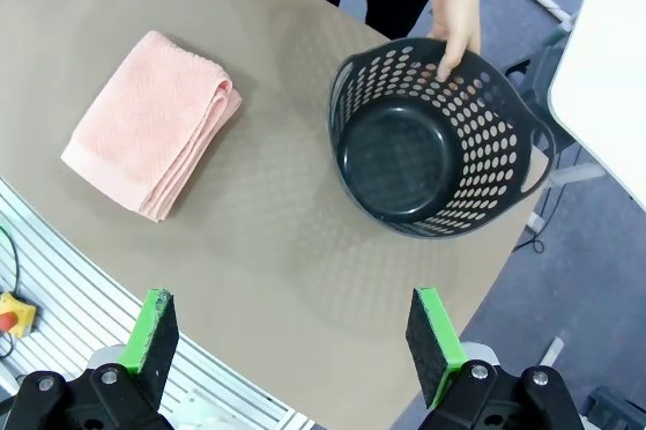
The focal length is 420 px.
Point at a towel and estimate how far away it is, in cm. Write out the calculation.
Position in the image: (139, 142)
Edges: (106, 194), (197, 56)
Apparent size = √((197 − 106)² + (194 − 56)²) = 165 px
Actual size ≈ 25.2 cm
Distance from the camera = focal length × actual size ÷ apparent size = 420 × 25.2 ÷ 165 = 64.1 cm
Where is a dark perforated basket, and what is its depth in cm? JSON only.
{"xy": [431, 153], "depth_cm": 65.3}
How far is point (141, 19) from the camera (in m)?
0.698
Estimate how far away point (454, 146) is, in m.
0.634
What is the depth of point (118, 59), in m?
0.692
